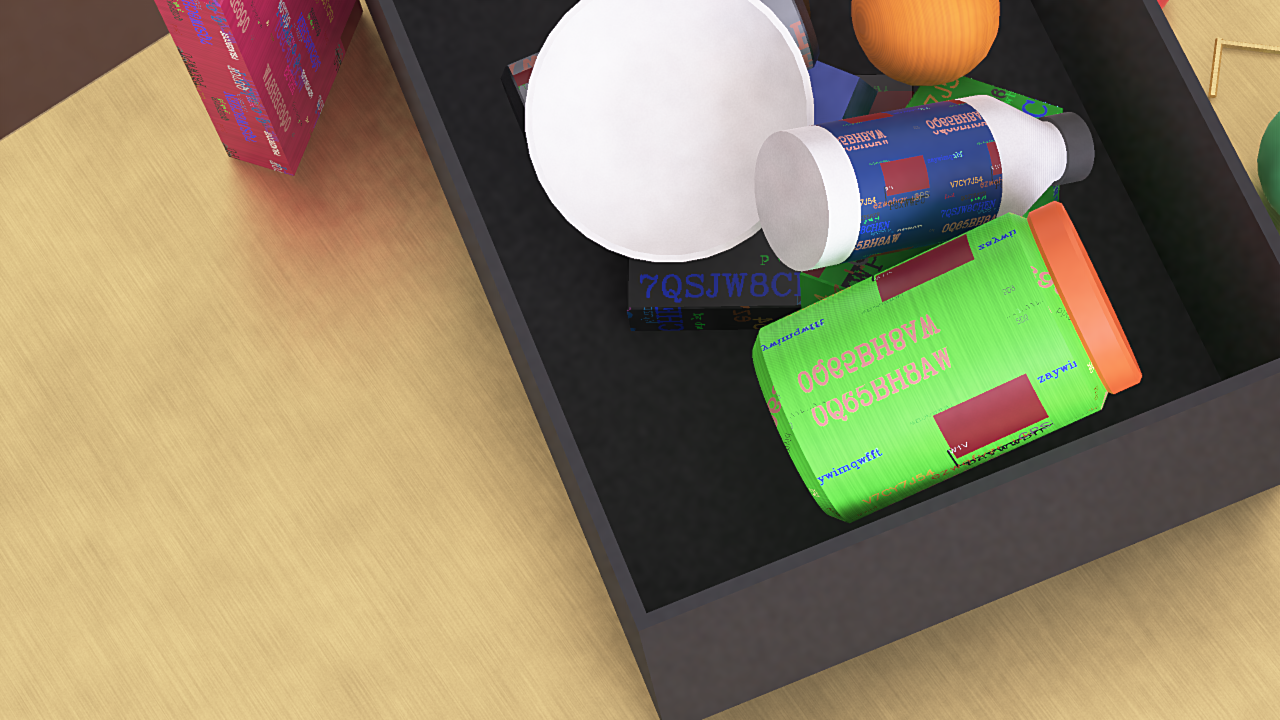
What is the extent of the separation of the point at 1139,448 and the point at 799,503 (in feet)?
0.655

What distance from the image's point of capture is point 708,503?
4.557 ft

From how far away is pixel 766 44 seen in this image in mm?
1301

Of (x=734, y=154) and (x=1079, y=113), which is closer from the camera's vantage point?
(x=734, y=154)

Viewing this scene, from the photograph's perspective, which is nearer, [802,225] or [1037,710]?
[802,225]

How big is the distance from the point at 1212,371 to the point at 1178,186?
10.3 cm

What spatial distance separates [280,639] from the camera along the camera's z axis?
1.384m

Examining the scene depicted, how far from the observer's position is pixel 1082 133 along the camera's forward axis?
1296 millimetres

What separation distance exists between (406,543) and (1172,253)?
372mm

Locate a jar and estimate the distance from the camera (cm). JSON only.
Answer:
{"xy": [943, 362], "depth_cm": 119.3}

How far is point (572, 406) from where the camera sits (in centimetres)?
141.0

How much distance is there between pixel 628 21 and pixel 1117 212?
0.864ft

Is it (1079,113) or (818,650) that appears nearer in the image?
(818,650)

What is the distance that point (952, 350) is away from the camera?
1.192 meters

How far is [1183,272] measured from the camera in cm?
138.4

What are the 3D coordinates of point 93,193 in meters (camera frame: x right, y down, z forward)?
(-0.262, -0.080, 1.469)

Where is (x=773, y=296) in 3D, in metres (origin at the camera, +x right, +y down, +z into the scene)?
(0.061, -0.029, 1.391)

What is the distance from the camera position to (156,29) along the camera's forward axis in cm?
215.9
